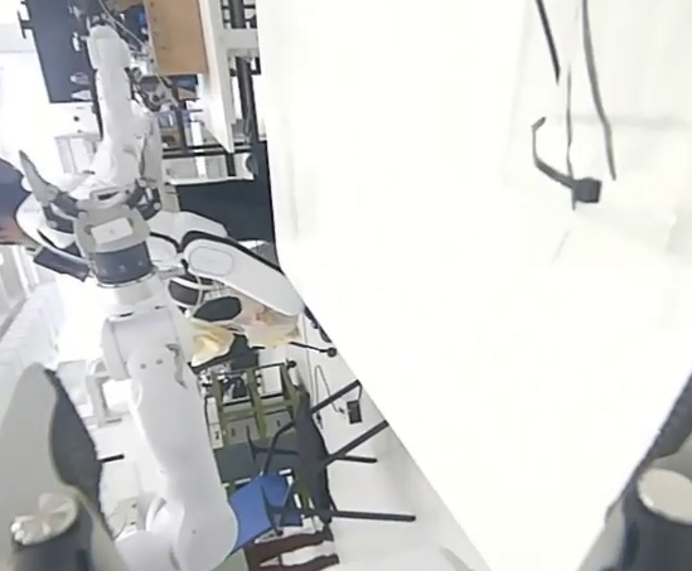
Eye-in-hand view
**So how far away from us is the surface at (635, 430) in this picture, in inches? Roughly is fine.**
Maybe 7 inches.

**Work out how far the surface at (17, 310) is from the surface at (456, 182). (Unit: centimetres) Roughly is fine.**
I get 675 centimetres.

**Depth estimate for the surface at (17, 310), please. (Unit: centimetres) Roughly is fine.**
Looks like 607 centimetres.

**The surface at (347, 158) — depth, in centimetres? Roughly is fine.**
That's 45 centimetres.

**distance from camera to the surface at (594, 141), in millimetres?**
About 187 millimetres from the camera.

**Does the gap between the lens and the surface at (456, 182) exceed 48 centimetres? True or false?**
false

